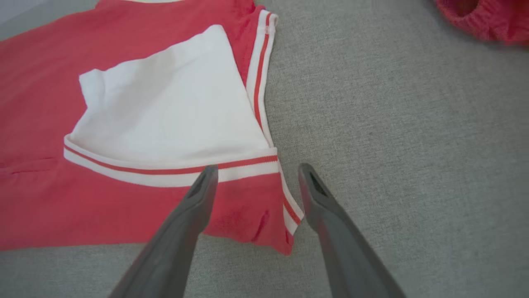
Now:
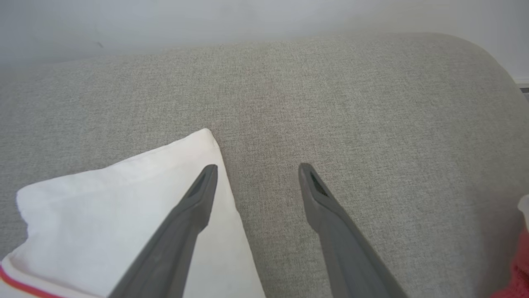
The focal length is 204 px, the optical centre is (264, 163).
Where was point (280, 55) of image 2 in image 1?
out of view
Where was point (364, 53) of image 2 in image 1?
out of view
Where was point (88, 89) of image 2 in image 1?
out of view
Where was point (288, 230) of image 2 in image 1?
out of view
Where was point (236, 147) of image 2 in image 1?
out of view
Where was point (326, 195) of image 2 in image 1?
on the gripper
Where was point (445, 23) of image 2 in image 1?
out of view
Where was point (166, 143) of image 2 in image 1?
out of view
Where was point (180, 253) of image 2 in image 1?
on the gripper
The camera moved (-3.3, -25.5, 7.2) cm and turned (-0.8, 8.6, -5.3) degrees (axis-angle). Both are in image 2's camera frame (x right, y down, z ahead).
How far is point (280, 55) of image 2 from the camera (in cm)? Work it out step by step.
Same point in image 1: out of view, so can't triangulate
Estimated depth ≈ 19.0 cm
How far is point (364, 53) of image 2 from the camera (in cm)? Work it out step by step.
Same point in image 1: out of view, so can't triangulate
Estimated depth ≈ 19.2 cm
